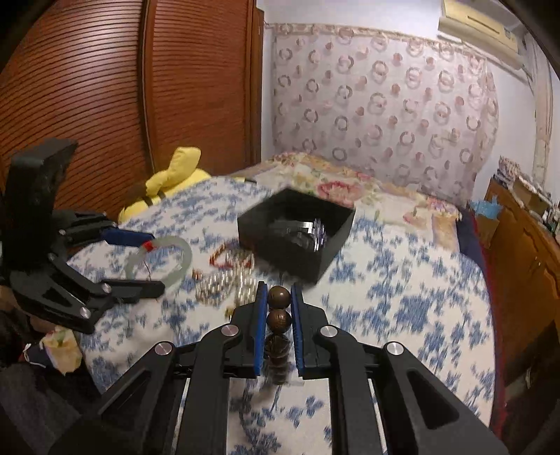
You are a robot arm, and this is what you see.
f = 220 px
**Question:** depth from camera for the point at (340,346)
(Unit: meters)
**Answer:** 0.069 m

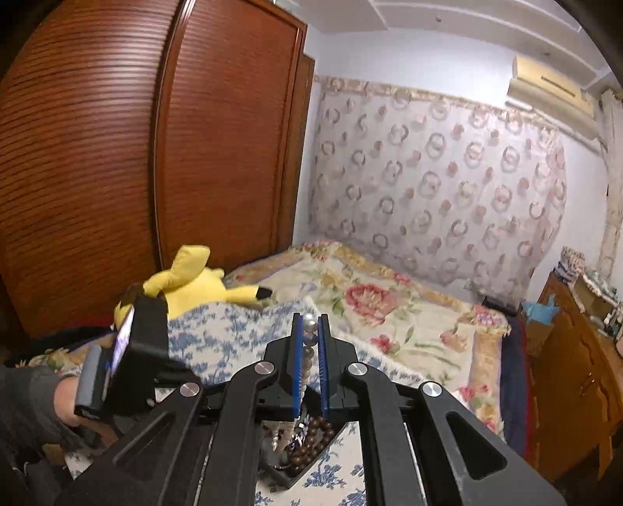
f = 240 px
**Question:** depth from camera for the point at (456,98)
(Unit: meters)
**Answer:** 1.294 m

